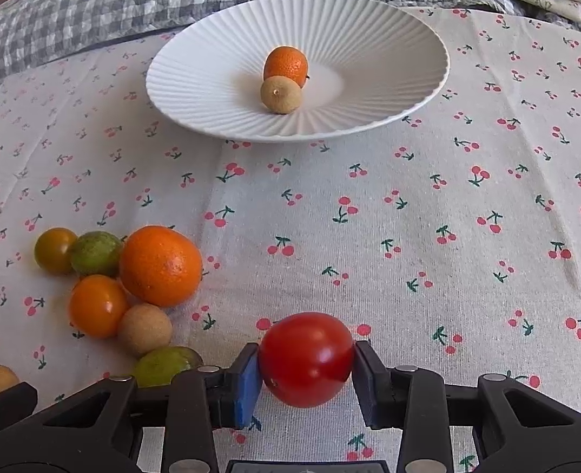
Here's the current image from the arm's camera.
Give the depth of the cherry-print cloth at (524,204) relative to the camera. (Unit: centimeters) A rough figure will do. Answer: 21 cm
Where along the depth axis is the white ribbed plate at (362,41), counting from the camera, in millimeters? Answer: 299 mm
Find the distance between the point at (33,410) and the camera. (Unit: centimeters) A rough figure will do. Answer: 16 cm
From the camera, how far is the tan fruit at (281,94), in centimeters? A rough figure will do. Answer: 25 cm
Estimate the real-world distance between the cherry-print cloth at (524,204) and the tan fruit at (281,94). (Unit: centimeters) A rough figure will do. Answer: 17 cm
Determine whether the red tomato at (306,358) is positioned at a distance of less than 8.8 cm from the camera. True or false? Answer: false
